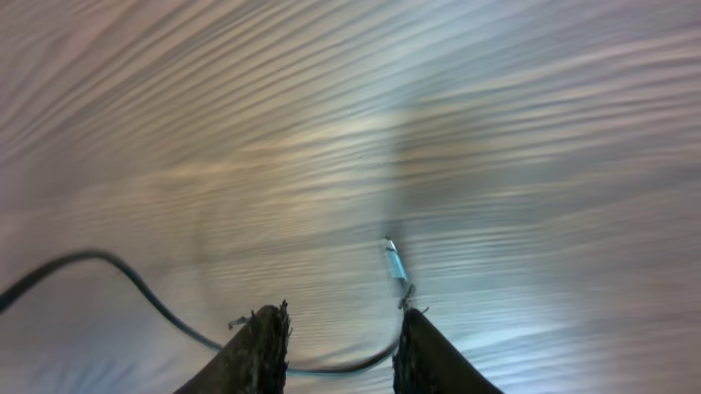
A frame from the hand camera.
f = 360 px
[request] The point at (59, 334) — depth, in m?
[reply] 0.352 metres
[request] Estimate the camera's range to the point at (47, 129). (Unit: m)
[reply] 0.297 metres
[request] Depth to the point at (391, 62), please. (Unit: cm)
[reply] 22.0 centimetres
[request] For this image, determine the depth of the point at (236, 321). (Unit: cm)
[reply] 29.4 centimetres
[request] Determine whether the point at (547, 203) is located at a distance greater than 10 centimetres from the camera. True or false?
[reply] true
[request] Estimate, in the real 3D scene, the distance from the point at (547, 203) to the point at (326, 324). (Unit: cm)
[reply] 17.7 centimetres
